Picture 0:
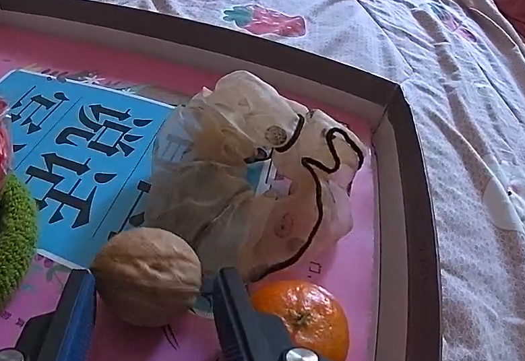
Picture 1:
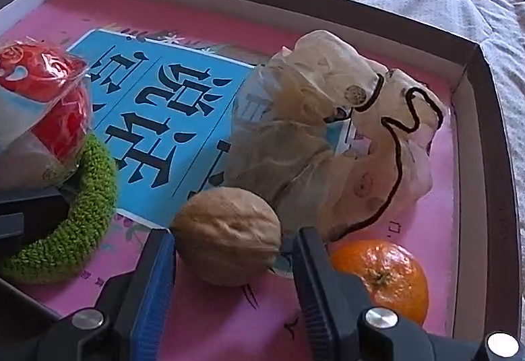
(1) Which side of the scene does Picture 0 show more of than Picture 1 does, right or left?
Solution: right
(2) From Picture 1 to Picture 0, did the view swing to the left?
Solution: no
